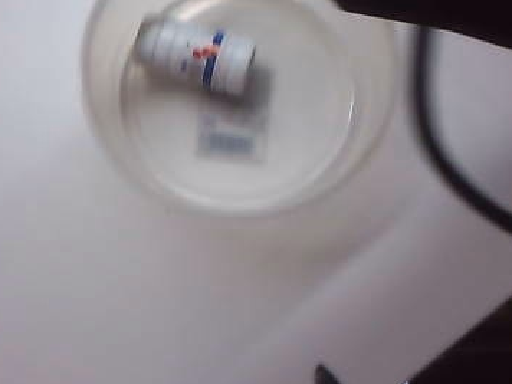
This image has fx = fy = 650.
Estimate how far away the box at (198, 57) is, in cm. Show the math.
Physical size ~ 6.7 cm
Edge pixels: (134, 39), (251, 73)
Size in the image = sqrt((251 - 134)**2 + (73 - 39)**2) = 122 px
Depth = focal length * physical size / size in the image = 650 * 6.7 / 122 = 35.7 cm
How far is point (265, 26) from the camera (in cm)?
38.7
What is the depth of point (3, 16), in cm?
39.5
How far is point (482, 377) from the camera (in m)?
0.970
